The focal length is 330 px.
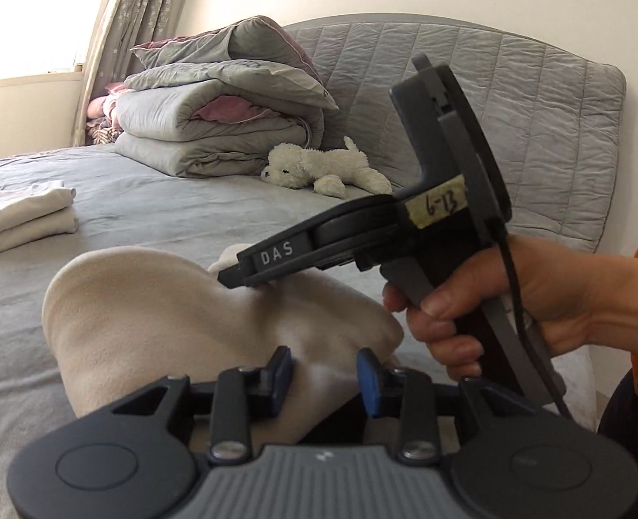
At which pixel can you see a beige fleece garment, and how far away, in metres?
[154, 312], 0.131 metres

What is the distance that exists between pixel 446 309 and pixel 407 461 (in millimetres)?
99

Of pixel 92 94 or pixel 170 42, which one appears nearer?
pixel 170 42

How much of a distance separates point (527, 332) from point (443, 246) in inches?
2.57

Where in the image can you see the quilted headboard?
(524,116)

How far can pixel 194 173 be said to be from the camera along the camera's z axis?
0.727 metres

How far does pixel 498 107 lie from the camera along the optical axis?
28.72 inches

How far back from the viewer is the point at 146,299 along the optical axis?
0.134 metres

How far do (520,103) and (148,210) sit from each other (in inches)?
36.27

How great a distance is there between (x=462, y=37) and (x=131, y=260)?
1.094 meters

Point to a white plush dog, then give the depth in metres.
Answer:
[324,168], 0.769 metres

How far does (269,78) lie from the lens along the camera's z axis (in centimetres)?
68.1

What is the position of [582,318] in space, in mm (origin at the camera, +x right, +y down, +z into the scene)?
(148, 31, 136)

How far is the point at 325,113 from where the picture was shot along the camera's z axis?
1.065 metres

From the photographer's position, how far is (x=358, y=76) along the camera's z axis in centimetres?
99.3

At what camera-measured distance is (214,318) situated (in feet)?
0.472

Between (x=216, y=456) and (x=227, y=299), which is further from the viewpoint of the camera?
(x=227, y=299)

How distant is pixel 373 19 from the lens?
0.960m

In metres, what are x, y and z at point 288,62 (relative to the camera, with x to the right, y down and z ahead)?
(-0.093, -0.600, 0.858)
